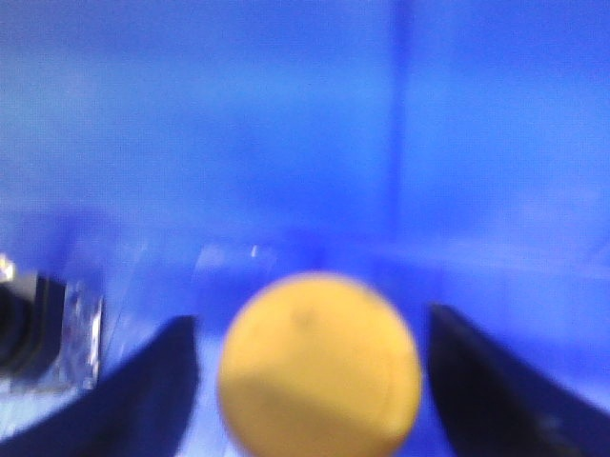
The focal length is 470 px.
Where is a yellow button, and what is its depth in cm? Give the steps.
Pixel: (320, 371)
Endpoints: (220, 365), (418, 365)
Span in pixels = 418 - 220 = 198 px
Actual span ~ 3.7 cm
Distance = focal length * actual span / span in pixels = 470 * 3.7 / 198 = 8.8 cm
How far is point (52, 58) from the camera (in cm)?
11.6
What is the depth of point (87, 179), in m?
0.178
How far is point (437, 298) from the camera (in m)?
0.171
